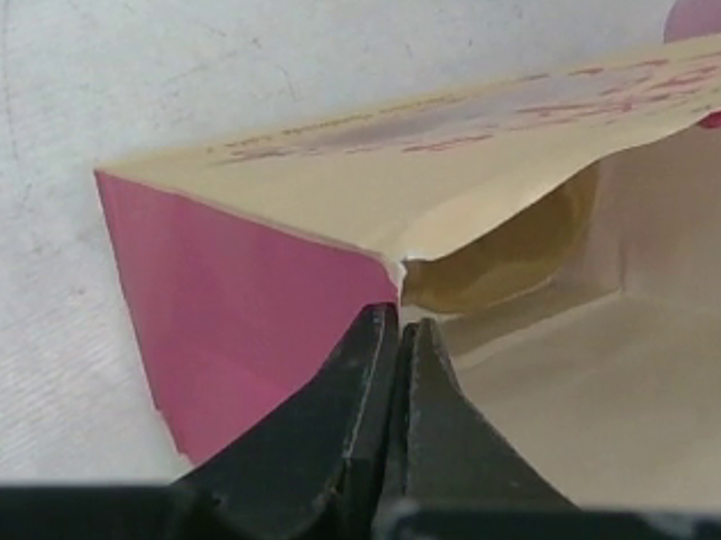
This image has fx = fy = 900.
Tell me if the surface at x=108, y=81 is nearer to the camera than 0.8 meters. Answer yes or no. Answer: yes
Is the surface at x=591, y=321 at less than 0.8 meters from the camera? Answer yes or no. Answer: yes
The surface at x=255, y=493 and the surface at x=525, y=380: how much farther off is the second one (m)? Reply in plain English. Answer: Roughly 0.320 meters.
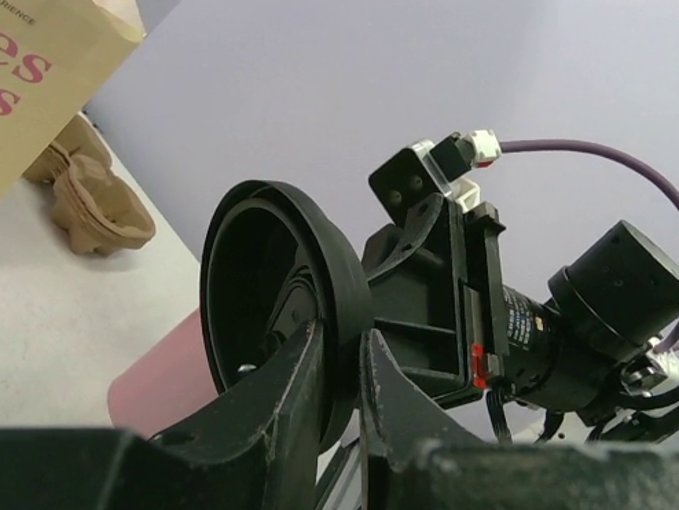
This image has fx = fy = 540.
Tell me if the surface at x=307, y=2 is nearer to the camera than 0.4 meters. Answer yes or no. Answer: no
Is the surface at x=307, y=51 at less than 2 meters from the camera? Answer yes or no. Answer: yes
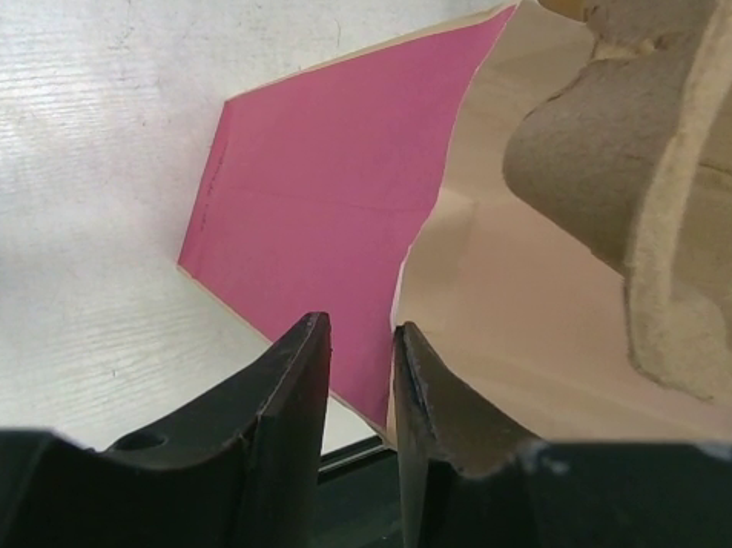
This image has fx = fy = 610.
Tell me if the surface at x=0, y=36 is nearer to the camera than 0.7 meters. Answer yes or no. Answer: yes
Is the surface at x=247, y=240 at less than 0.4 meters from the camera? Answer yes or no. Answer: yes
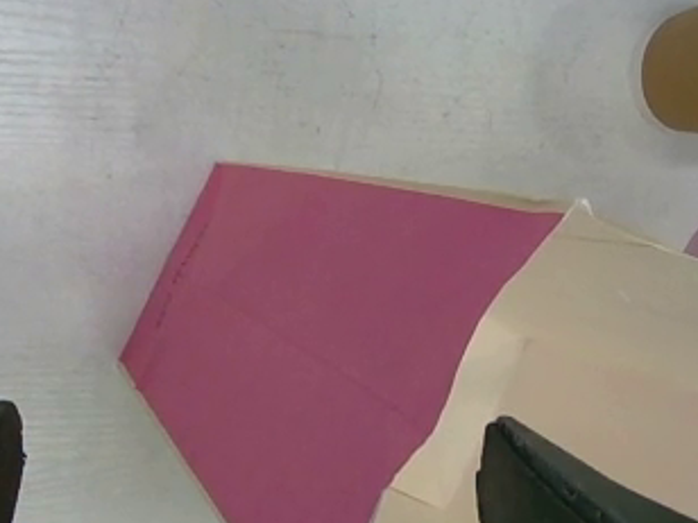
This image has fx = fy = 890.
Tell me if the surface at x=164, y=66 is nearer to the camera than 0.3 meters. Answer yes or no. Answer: no
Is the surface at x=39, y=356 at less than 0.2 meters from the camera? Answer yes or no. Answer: no
